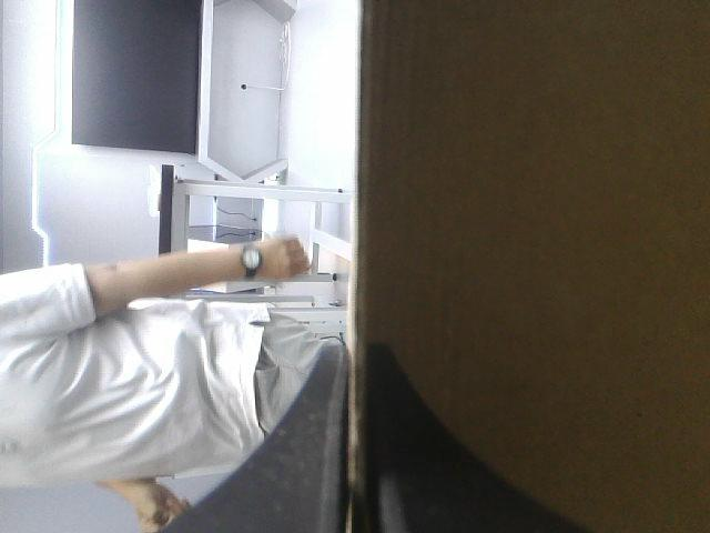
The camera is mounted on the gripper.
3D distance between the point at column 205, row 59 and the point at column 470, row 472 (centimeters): 508.4
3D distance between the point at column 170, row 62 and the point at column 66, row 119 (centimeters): 97.6
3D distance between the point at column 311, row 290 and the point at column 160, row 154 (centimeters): 233.6
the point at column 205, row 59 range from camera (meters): 4.738
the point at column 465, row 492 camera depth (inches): 2.6
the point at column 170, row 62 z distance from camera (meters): 4.711
